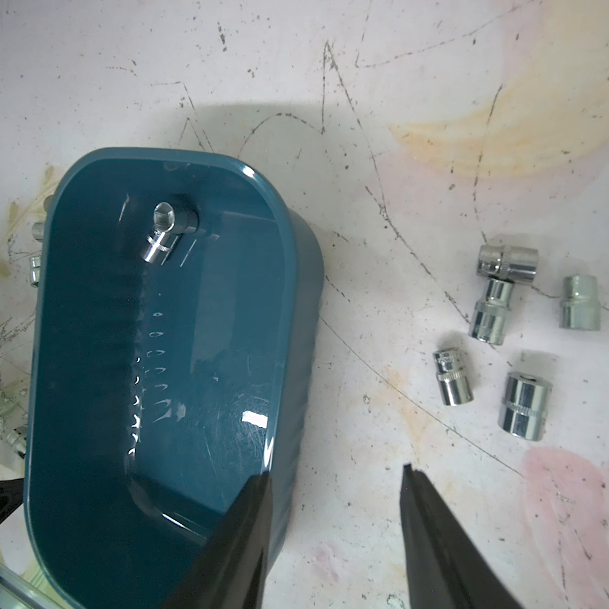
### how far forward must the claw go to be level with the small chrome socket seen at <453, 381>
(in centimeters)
7.5 cm ahead.

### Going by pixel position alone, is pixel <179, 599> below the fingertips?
Yes.

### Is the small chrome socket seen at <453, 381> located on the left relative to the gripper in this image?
no

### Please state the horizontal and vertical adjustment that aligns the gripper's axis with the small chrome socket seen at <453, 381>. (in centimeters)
You'd move 6.1 cm to the right and 2.5 cm down.

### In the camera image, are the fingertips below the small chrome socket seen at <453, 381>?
Yes.

